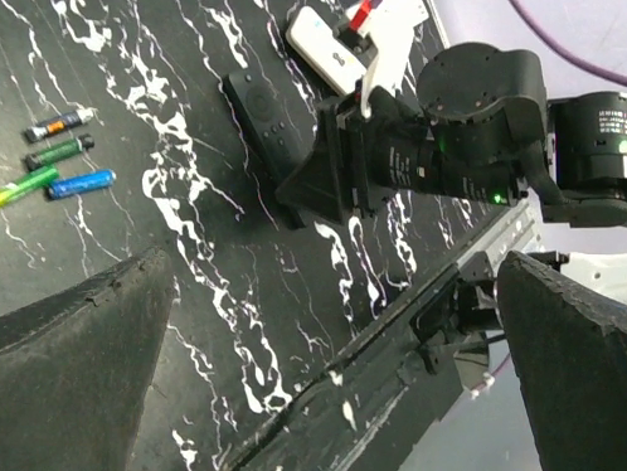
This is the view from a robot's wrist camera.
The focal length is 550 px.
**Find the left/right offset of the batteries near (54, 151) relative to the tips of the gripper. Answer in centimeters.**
Left by 17.8 centimeters.

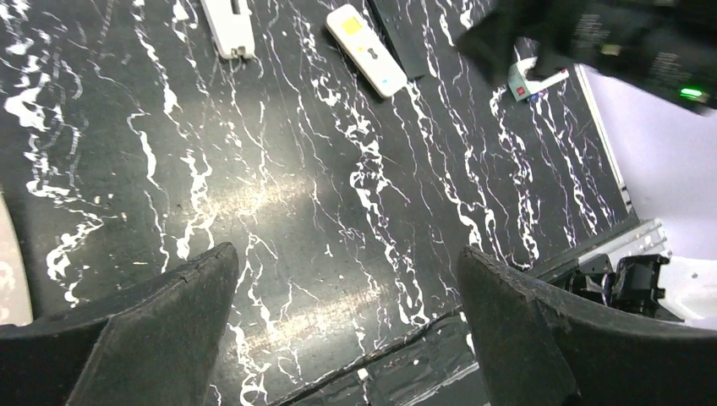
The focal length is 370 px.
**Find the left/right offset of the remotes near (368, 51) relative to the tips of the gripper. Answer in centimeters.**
Right by 2.4 centimeters.

